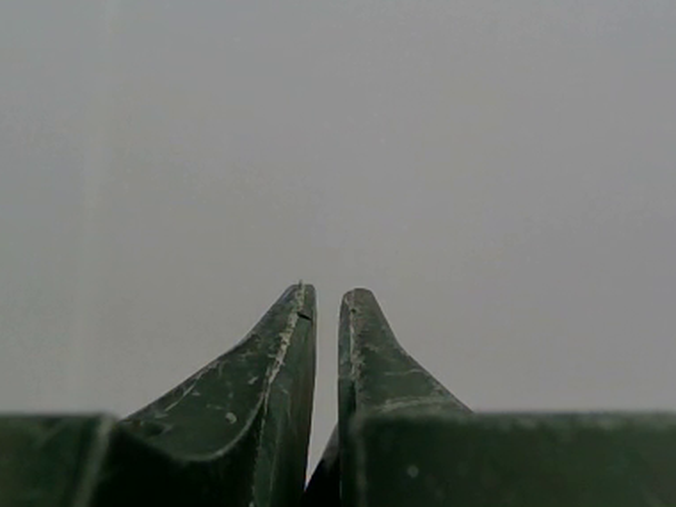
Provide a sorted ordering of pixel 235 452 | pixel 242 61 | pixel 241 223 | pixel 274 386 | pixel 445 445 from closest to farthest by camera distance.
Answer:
pixel 445 445 → pixel 235 452 → pixel 274 386 → pixel 242 61 → pixel 241 223

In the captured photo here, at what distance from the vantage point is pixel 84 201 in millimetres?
431

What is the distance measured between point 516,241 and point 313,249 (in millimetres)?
132

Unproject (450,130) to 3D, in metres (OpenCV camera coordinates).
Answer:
(0.069, -0.075, 0.424)

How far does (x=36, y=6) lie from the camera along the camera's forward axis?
1.277ft

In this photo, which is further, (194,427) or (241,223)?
(241,223)

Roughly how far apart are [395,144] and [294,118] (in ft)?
0.21

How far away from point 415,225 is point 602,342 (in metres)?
0.16

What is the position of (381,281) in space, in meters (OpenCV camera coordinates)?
(0.029, 0.018, 0.459)

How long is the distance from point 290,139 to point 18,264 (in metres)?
0.19

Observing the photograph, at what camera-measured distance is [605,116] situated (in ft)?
1.39

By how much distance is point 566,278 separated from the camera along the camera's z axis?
0.46m

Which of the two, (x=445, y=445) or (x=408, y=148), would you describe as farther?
(x=408, y=148)

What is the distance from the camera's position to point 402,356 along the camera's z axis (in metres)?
0.10

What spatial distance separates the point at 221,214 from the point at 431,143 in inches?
5.42

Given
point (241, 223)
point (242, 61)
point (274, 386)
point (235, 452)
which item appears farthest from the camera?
point (241, 223)

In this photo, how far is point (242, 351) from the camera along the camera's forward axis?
10.7cm

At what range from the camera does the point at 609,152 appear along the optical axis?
43.3cm

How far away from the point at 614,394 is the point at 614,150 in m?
0.18

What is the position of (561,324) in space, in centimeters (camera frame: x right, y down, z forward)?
(15.3, 4.9, 47.7)

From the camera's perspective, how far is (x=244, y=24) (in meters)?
0.40

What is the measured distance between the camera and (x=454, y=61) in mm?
410
